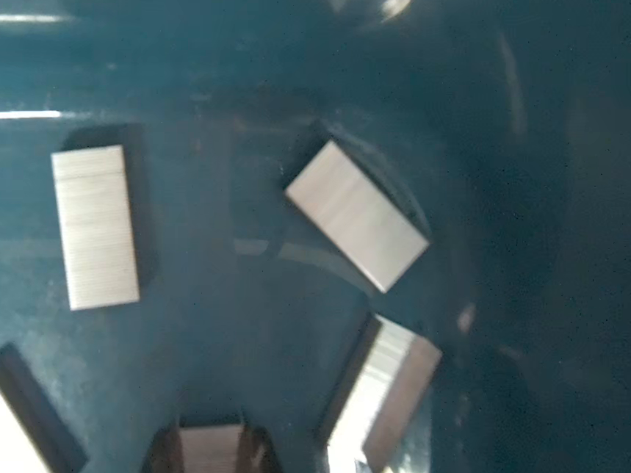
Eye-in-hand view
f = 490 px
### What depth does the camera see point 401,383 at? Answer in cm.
About 10.5 cm.

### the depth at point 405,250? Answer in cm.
Around 9.7 cm.

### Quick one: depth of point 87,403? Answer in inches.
It's 3.5 in away.

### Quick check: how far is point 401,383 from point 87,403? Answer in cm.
Estimated: 6.0 cm.

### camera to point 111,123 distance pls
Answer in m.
About 0.079 m from the camera.

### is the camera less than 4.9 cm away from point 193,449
nope

